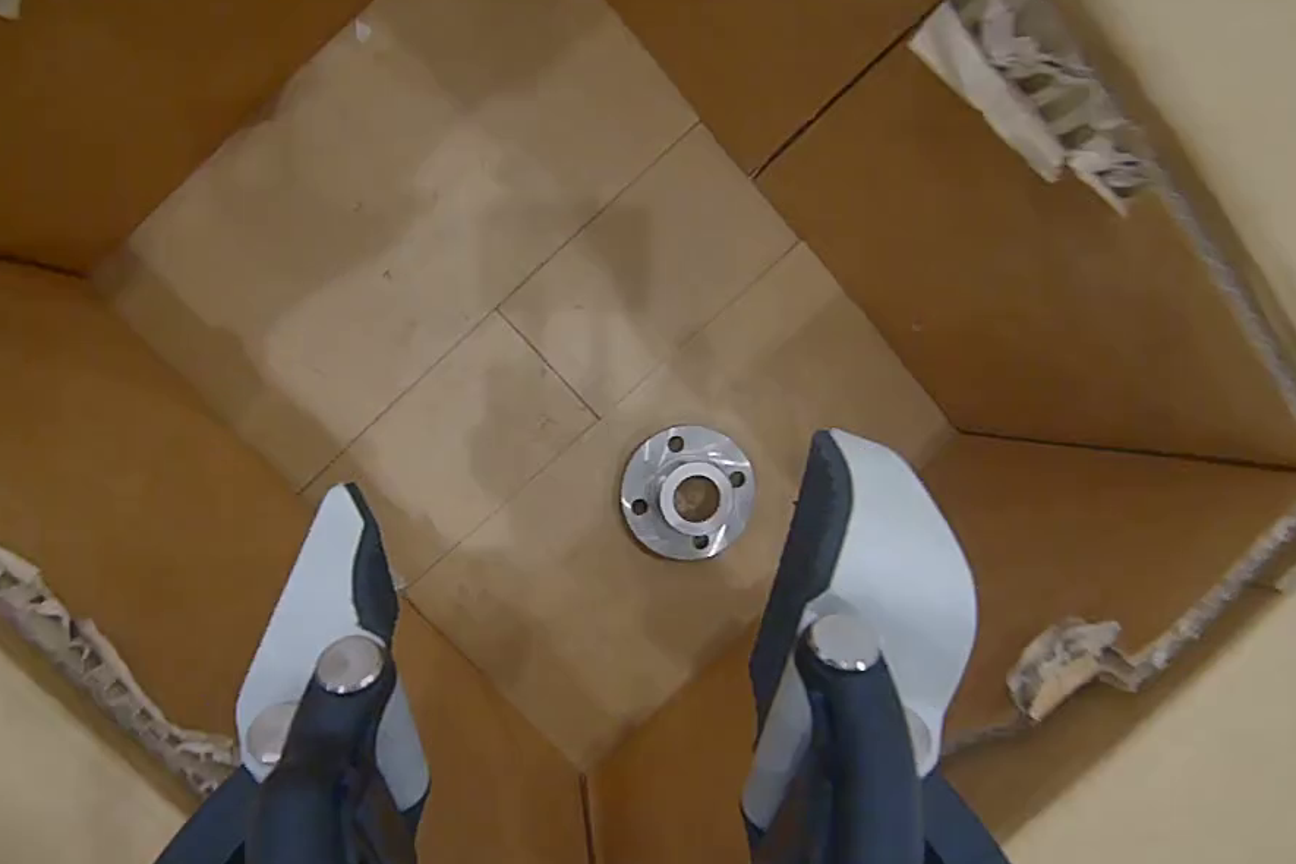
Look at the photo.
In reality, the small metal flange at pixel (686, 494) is six centimetres wide.
